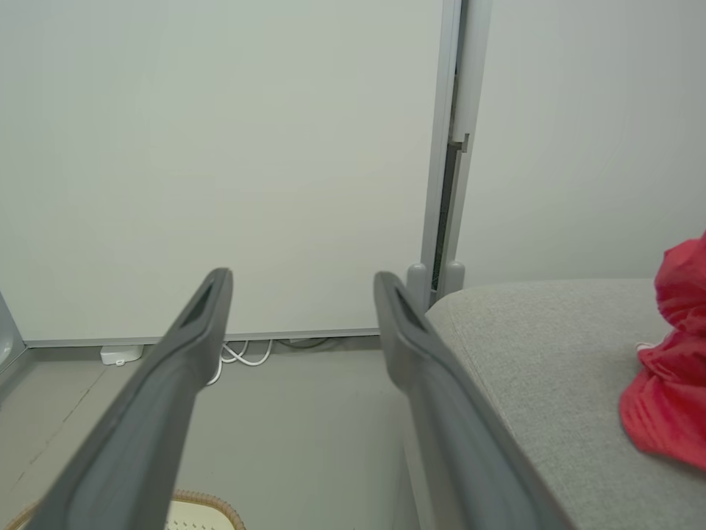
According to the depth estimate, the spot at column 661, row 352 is 294 mm from the camera.
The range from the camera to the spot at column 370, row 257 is 770 mm.
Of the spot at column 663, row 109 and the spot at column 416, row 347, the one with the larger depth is the spot at column 663, row 109.
